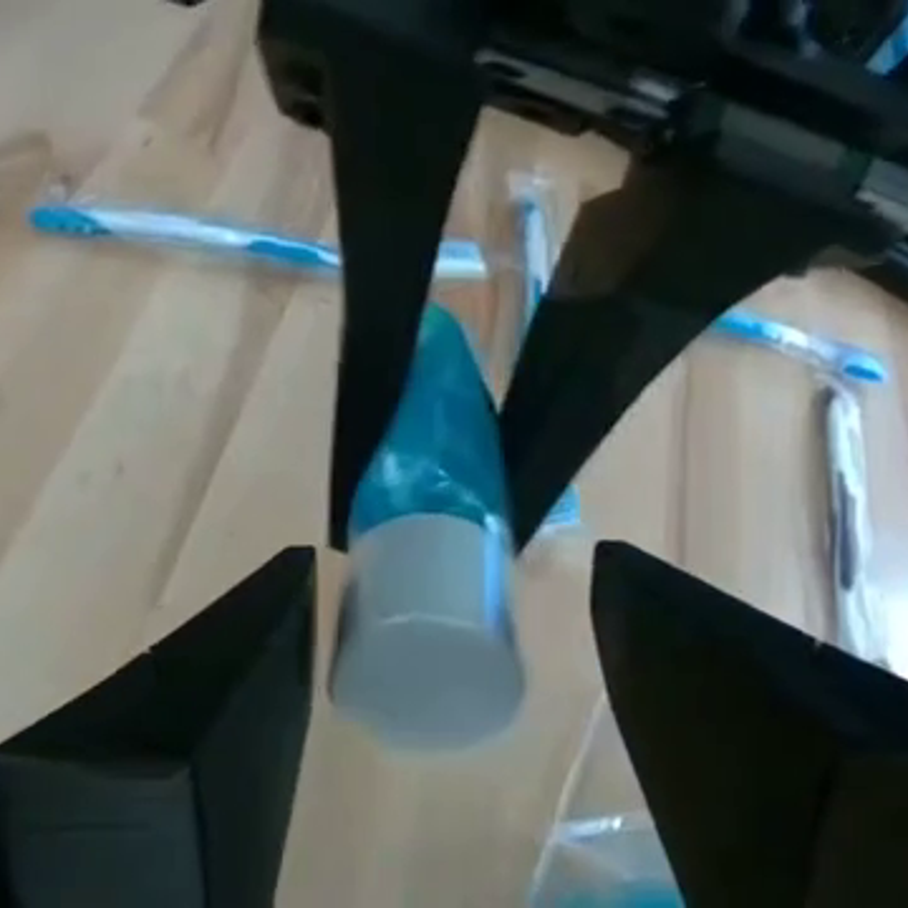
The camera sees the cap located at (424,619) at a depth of 90 mm.
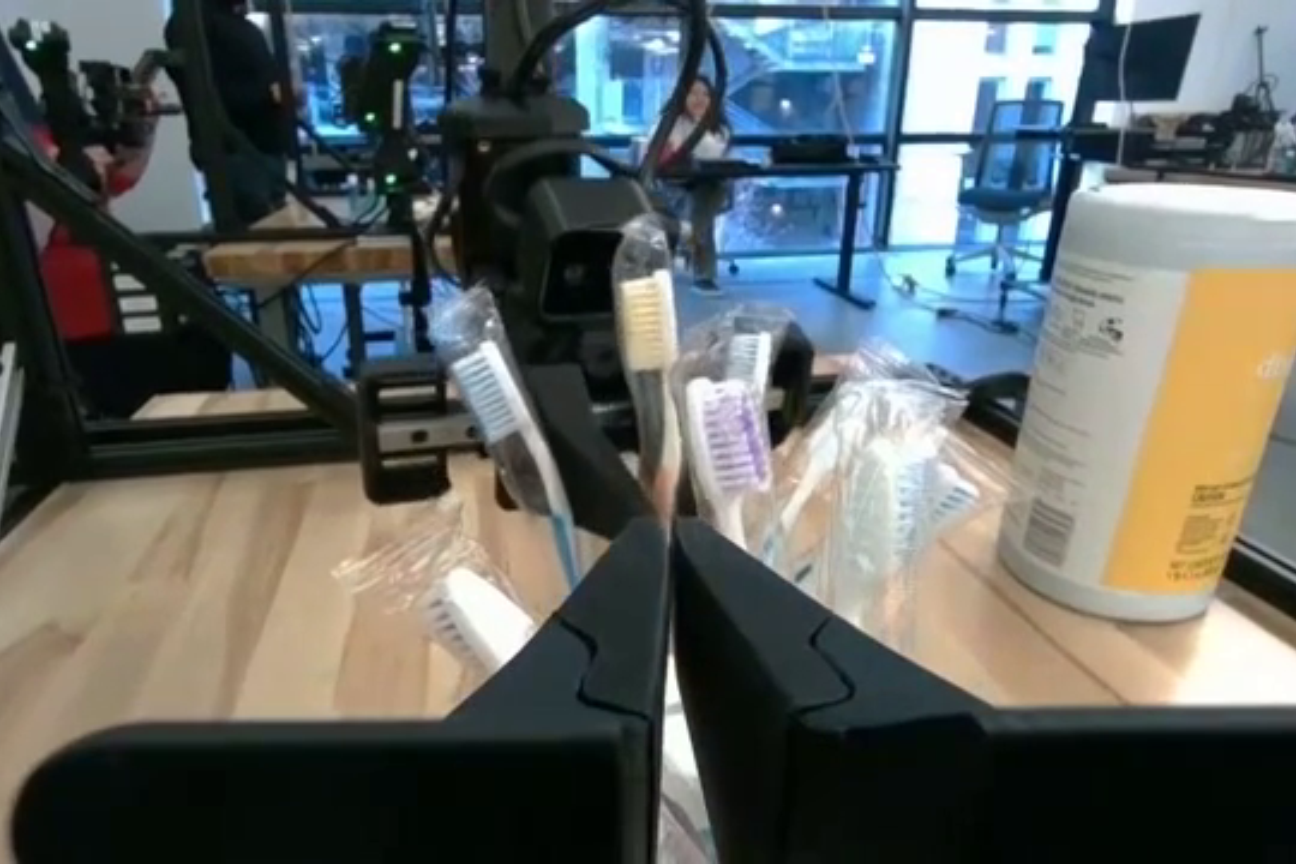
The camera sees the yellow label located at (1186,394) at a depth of 359 mm.
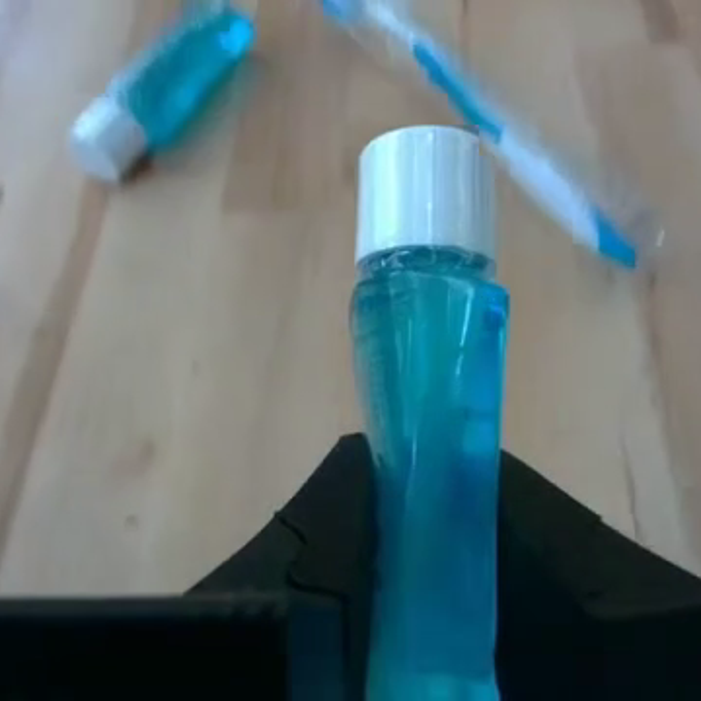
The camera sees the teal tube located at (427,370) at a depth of 88 mm.
